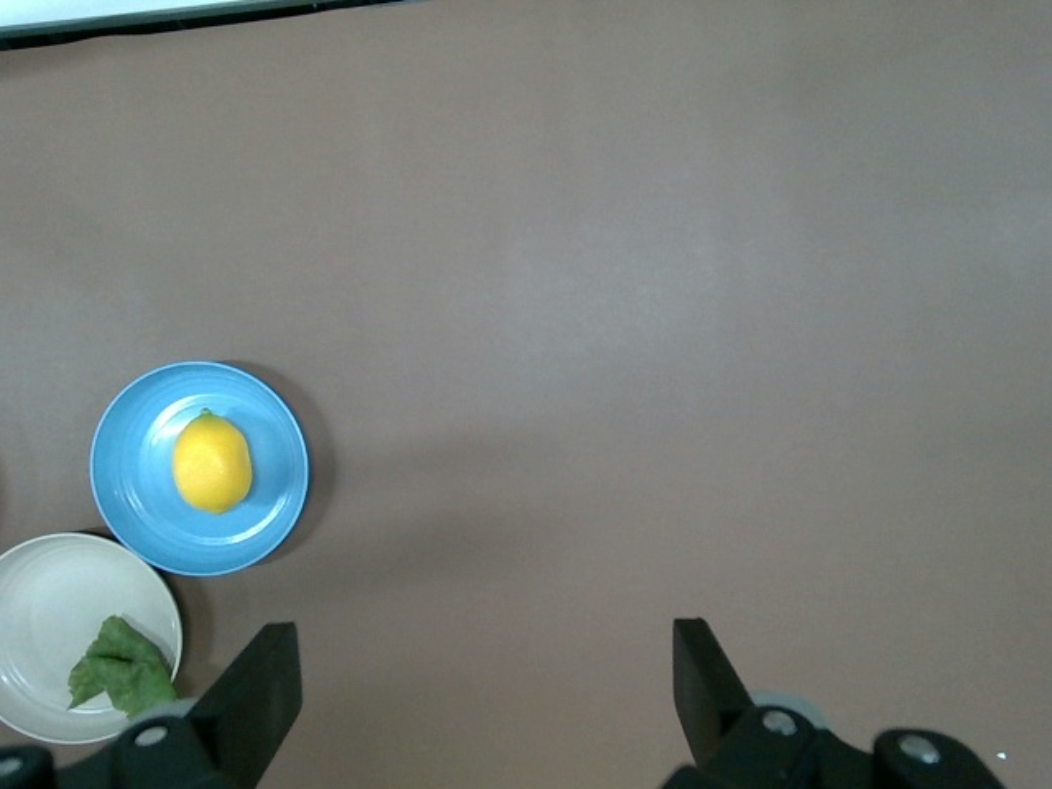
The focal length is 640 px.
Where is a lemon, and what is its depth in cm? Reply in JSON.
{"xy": [209, 459], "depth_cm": 53.9}
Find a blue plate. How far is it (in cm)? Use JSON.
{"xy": [184, 541], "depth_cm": 59.5}
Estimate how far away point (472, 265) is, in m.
0.60
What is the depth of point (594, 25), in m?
0.59
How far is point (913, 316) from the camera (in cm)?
60.4
